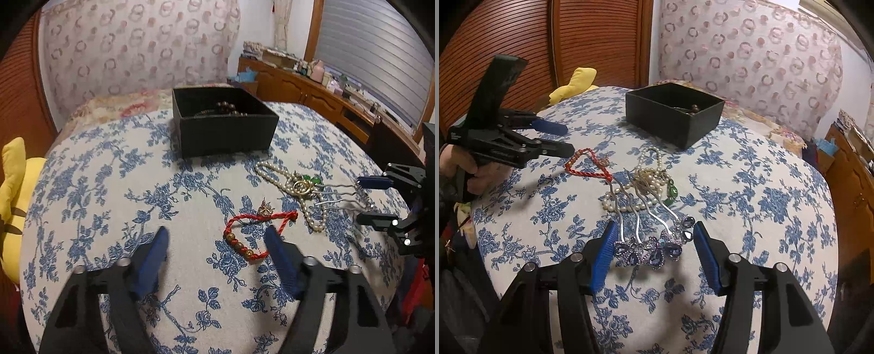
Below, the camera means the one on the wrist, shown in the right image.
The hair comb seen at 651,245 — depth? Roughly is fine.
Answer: 110 millimetres
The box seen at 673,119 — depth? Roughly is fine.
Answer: 219 millimetres
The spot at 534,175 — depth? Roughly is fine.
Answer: 193 millimetres
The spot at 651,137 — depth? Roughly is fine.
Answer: 259 millimetres
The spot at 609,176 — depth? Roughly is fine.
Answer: 197 millimetres
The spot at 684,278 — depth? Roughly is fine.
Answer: 125 millimetres
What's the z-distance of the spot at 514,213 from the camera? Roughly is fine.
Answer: 149 millimetres
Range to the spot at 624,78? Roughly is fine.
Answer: 1102 millimetres
